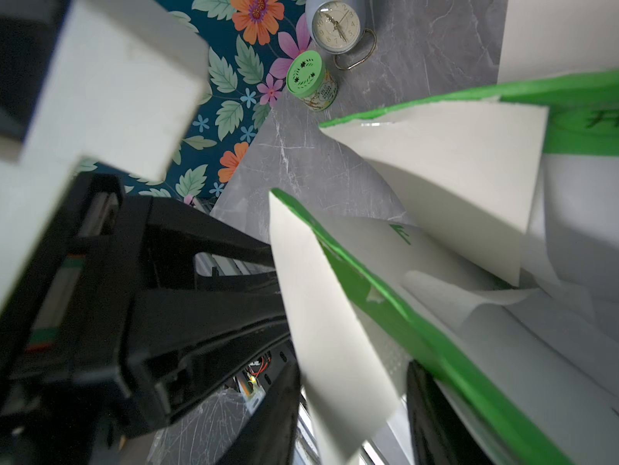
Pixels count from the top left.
[request] Give me the range from the camera to the surface at (479, 29). Measure in centimetres. Answer in JSON.
[reply] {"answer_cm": 30.1}
[request] Which would the camera see as farther away: the surface at (320, 42) or the surface at (36, 361)? Answer in JSON.
[reply] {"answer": "surface at (320, 42)"}
[request] How far away from the viewer does the surface at (343, 105) sit, in centimetres? Answer in JSON.
[reply] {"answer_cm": 40.8}
[request] From this vantage point, how far off is the surface at (551, 141), in centimetres? Answer in JSON.
[reply] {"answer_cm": 5.9}
[request] What's the distance to the surface at (343, 49) from the camera position, in centimetres? Answer in JSON.
[reply] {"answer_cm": 38.7}
[request] What's the z-distance of the surface at (465, 429) from the camera, in centimetres? Answer in JSON.
[reply] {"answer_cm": 5.9}
[request] Distance of the surface at (343, 105) relative to the surface at (320, 42), in centimetres? Answer in JSON.
[reply] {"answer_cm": 8.8}
